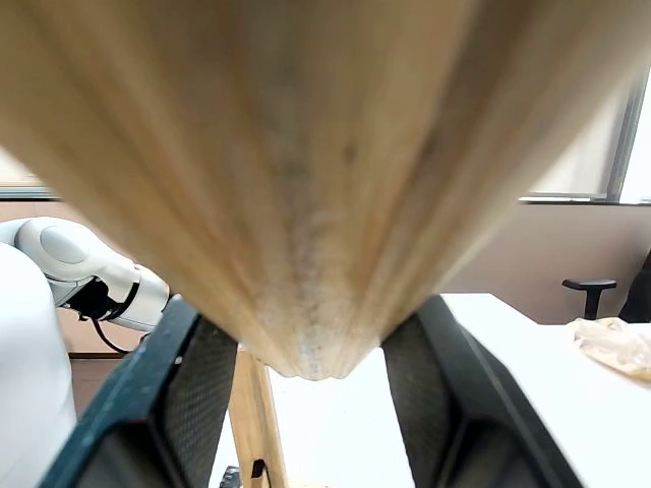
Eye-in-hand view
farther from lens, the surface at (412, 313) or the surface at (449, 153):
the surface at (412, 313)
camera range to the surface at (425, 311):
67 mm
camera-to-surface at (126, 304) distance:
330 mm
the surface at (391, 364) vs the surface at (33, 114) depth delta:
45 mm
